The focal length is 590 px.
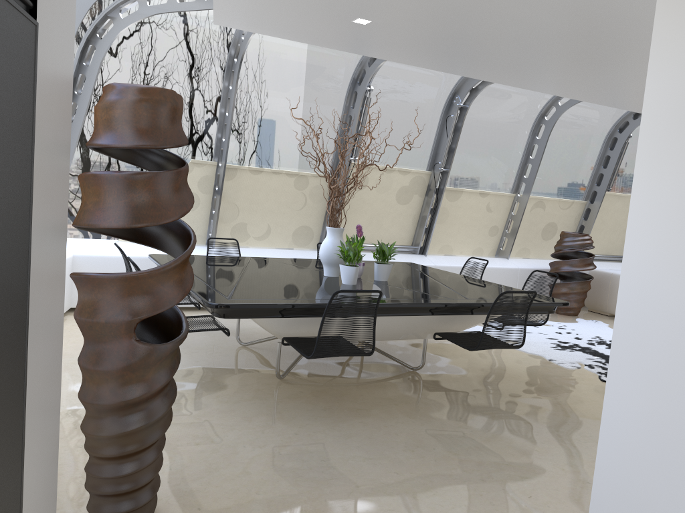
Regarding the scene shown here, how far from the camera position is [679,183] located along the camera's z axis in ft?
7.01

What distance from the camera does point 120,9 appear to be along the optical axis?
18.9ft

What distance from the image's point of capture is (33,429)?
1616 mm

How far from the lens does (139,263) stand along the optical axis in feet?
21.4

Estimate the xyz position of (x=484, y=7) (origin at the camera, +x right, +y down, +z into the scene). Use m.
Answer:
(1.02, -1.79, 4.25)

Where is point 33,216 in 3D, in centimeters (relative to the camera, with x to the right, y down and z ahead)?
(-78, -10, 150)

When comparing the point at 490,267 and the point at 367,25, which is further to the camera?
the point at 490,267

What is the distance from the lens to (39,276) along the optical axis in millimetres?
1581

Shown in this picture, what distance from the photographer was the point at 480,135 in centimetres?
843

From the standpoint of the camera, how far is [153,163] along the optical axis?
2623mm

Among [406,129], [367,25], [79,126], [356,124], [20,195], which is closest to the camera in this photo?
[20,195]

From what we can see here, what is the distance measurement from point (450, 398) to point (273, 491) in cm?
201

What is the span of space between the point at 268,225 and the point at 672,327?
232 inches

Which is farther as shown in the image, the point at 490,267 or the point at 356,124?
the point at 490,267

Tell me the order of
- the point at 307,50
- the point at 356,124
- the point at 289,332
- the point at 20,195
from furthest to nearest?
the point at 356,124 → the point at 307,50 → the point at 289,332 → the point at 20,195

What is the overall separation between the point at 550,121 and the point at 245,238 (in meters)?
4.65

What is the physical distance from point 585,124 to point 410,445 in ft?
23.4

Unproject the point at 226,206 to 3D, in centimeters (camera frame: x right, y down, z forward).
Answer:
(-142, -62, 725)

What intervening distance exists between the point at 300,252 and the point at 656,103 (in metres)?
5.64

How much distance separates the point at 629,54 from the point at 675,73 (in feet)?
11.1

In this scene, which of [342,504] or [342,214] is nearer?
[342,504]

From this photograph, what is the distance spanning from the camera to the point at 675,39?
220cm

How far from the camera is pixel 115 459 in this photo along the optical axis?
2.41 meters
